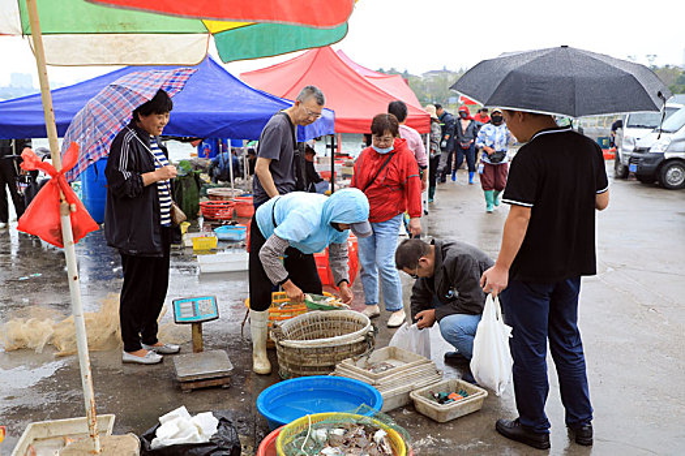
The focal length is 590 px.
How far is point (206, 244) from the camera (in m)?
8.211
